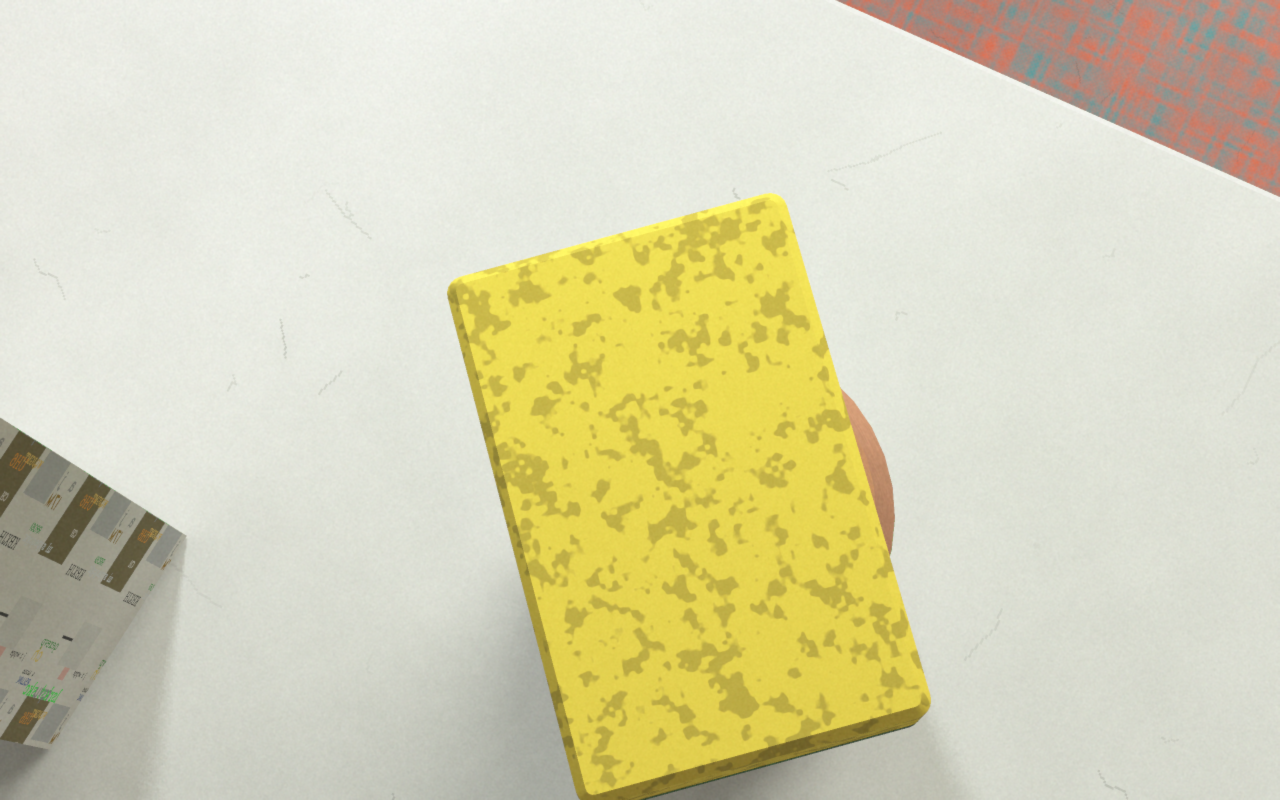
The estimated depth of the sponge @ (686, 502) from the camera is 45.6 centimeters.
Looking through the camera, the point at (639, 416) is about 45.9 centimeters away.
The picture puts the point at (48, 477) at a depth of 52.0 centimeters.
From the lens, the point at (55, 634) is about 58.1 centimeters away.
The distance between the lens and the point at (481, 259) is 64.8 centimeters.
